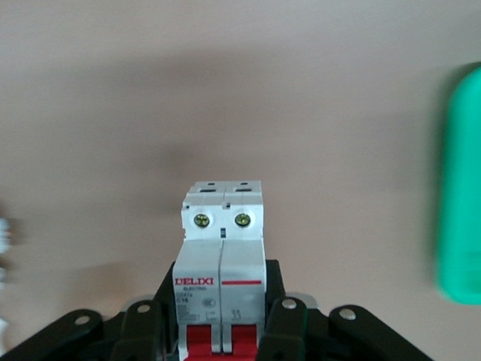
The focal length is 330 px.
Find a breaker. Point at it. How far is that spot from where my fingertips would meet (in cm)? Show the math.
Where the fingertips would meet: pixel (224, 277), depth ≈ 16.4 cm
Breaker: pixel (219, 273), depth ≈ 12.5 cm
Forward = object depth − fingertip depth = 12.5 − 16.4 = -3.9 cm
Right of the fingertips ≈ 0.0 cm
Down from the fingertips ≈ -1.6 cm
Straight-line distance = √(forward² + right² + down²) = √((-3.9)² + 0.0² + (-1.6)²) = 4.2 cm
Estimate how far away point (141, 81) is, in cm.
31.5
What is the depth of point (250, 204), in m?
0.14
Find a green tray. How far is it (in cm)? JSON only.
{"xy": [478, 219], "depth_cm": 35.5}
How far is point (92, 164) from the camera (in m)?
0.35
